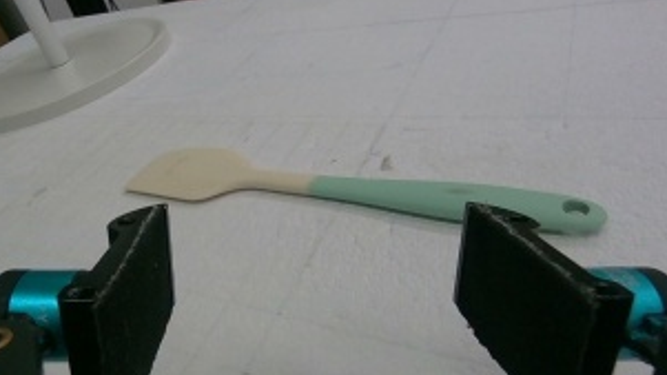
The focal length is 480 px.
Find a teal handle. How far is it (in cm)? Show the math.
Pixel: (570, 214)
Edge pixels: (311, 186), (606, 217)
Apparent size = √((606 - 311)² + (217 - 186)²) = 297 px
Real size ≈ 10.5 cm
Distance from the camera = focal length · real size / apparent size = 480 · 10.5 / 297 = 17.0 cm
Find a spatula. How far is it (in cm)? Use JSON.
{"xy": [191, 174], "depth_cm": 24.9}
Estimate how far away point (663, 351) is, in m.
0.063
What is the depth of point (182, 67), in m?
0.381
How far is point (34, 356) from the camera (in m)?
0.061
